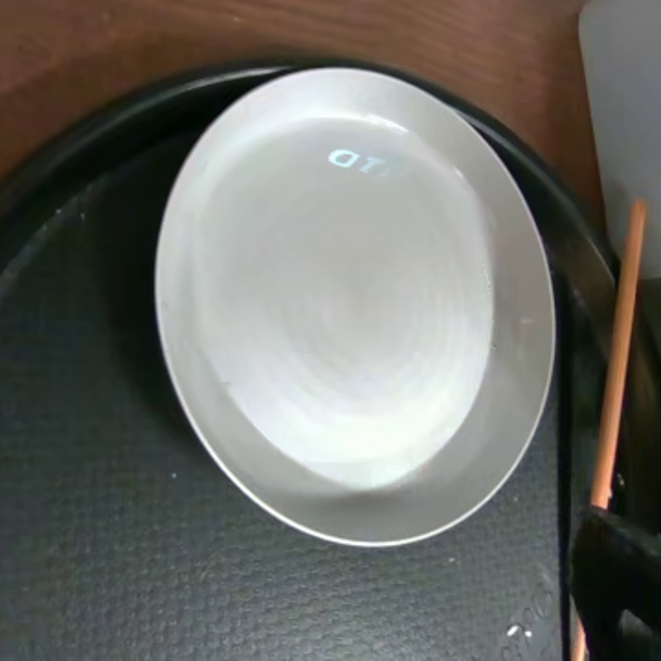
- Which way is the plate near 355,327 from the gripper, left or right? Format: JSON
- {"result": "right"}
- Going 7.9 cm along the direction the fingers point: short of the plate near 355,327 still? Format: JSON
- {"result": true}
